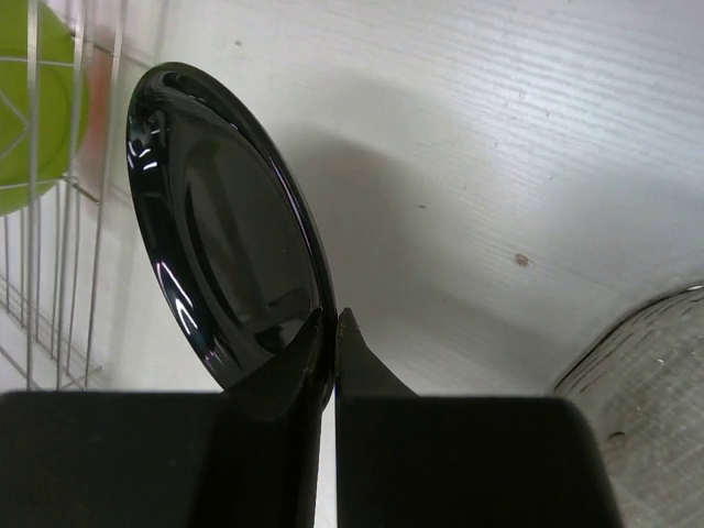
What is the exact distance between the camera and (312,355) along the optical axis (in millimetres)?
101

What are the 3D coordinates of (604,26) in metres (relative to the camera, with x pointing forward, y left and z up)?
(0.166, -0.098, 0.095)

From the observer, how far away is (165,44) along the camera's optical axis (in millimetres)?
291

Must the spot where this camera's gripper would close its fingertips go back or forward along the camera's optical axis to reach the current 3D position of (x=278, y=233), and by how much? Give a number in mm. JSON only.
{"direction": "forward", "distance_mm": 24}

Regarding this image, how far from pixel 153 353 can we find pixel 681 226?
0.379 meters

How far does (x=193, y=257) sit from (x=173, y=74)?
0.085 m

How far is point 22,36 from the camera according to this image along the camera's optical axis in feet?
0.827

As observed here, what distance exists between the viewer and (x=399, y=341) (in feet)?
0.798

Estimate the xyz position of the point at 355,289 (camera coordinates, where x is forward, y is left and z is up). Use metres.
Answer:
(0.252, -0.002, -0.011)

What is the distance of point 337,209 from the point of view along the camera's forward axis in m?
0.247

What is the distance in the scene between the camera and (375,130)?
224 mm

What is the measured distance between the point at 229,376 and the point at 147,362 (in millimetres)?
212

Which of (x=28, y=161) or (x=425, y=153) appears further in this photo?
(x=28, y=161)

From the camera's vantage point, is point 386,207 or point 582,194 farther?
point 386,207

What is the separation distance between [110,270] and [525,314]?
0.350 m

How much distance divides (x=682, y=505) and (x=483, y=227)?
146 mm

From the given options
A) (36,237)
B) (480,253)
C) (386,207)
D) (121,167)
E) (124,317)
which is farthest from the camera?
(36,237)

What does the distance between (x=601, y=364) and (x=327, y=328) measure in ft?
0.436

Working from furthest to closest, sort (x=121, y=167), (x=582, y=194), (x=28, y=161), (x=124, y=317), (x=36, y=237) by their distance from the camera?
(x=36, y=237)
(x=124, y=317)
(x=121, y=167)
(x=28, y=161)
(x=582, y=194)

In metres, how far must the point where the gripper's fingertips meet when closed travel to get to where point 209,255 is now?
0.085

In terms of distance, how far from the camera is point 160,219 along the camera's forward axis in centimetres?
20.8

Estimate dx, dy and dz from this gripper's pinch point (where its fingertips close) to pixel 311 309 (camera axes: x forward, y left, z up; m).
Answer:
(0.021, 0.010, 0.001)

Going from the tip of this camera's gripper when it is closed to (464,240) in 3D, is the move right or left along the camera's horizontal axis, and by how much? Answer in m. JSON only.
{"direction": "right", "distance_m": 0.062}

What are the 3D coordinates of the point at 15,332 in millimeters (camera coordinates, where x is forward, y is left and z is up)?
(523, 413, -76)

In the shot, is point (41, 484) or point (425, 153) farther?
point (425, 153)

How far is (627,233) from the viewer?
0.176 m

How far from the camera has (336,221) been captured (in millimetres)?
249
